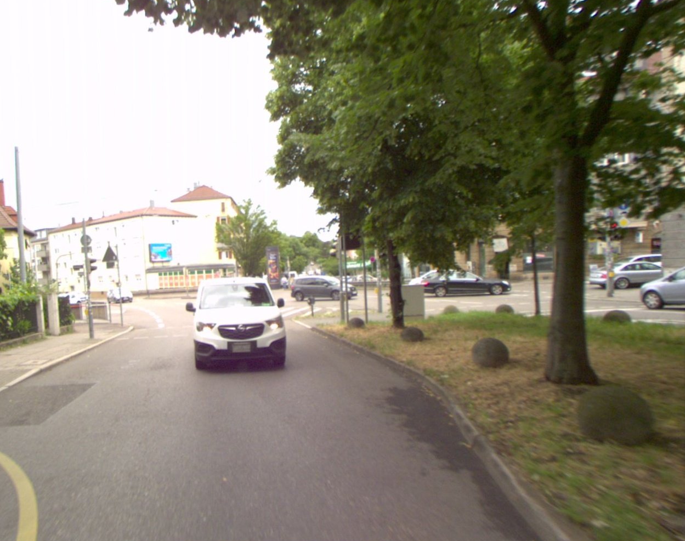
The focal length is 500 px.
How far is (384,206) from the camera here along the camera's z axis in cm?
1160

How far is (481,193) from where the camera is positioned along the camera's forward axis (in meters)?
12.1

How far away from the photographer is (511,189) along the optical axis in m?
7.47

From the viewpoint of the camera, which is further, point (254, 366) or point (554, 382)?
point (254, 366)

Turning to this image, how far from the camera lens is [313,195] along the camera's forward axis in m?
13.3

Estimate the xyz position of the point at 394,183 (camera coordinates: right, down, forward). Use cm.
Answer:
(96, -184, 1135)

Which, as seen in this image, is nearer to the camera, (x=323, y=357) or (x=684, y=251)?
(x=323, y=357)

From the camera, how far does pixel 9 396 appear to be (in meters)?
7.79

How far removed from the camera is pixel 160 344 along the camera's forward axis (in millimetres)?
14903

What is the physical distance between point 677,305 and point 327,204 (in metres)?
11.4

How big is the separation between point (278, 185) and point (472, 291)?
1969cm

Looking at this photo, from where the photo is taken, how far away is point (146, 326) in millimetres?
22206

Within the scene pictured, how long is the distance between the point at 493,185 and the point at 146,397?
10762 mm

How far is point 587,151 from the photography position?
19.5 ft

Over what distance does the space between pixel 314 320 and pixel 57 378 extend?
12800 millimetres

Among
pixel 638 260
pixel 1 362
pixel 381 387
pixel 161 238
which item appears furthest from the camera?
pixel 161 238

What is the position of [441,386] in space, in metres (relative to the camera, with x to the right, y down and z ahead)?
(1.30, 1.67, 7.61)

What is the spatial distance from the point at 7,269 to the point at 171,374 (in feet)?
172

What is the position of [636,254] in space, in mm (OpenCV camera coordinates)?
(19827, -979, 41611)

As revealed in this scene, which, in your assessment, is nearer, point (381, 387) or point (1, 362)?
point (381, 387)

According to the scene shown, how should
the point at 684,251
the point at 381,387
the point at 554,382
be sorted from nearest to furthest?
the point at 554,382 → the point at 381,387 → the point at 684,251

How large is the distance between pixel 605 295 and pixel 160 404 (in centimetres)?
2440

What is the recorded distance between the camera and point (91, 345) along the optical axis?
48.3 feet
